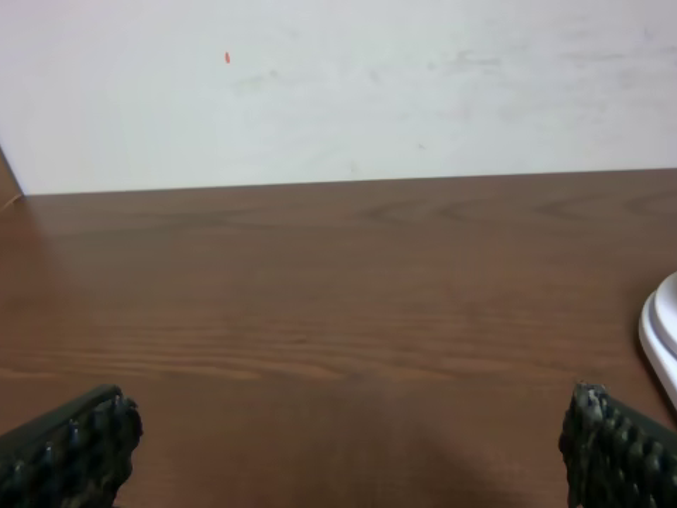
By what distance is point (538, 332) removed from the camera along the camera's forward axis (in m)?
0.339

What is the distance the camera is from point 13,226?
587 millimetres

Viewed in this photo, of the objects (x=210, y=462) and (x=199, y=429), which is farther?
(x=199, y=429)

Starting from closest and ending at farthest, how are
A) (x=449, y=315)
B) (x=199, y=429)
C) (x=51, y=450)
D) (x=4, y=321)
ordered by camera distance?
(x=51, y=450) < (x=199, y=429) < (x=449, y=315) < (x=4, y=321)

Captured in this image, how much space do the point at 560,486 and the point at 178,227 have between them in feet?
1.498

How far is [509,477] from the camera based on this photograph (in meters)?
0.245

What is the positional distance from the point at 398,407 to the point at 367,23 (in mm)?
419

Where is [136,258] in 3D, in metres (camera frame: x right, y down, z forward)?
(-0.213, 0.005, 0.488)

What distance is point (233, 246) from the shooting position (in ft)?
1.617

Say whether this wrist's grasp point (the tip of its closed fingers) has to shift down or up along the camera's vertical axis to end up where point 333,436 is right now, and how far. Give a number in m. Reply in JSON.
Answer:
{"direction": "down", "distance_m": 0.078}

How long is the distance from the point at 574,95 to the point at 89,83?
593 millimetres

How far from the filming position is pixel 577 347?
32.1 cm

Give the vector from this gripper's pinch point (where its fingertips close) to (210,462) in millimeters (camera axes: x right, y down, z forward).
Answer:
(-78, 90, 178)

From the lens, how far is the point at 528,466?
249mm

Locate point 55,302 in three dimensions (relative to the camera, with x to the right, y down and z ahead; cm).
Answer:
(-26.3, 4.5, 43.2)

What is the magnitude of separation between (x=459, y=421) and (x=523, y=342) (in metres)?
0.090

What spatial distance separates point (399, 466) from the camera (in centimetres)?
25.8

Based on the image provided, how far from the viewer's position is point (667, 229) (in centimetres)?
44.2

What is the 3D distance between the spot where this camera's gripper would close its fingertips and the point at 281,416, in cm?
21.7

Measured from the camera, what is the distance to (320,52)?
21.02 inches

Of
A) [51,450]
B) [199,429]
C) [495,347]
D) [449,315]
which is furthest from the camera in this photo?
[449,315]

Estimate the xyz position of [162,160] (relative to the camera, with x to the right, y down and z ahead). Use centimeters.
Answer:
(-23.6, -12.6, 62.3)

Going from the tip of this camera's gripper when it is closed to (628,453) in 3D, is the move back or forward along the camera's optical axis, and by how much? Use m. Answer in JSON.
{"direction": "back", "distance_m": 0.020}

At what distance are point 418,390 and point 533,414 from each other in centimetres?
7.3

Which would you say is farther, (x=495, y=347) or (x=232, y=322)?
(x=232, y=322)

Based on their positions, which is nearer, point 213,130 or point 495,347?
point 495,347

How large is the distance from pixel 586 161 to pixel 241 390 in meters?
0.506
